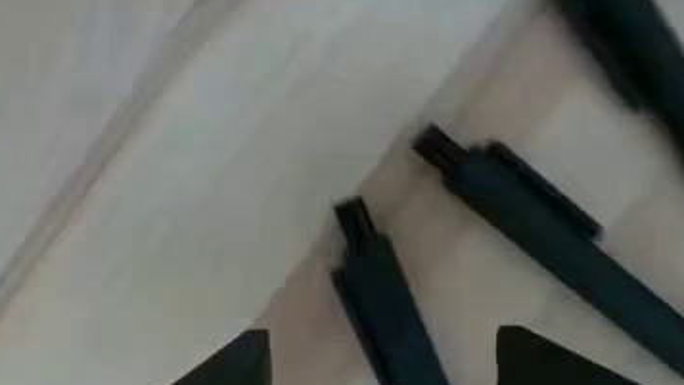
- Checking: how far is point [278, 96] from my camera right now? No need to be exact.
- 121 millimetres.
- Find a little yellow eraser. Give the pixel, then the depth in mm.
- I don't see a little yellow eraser.
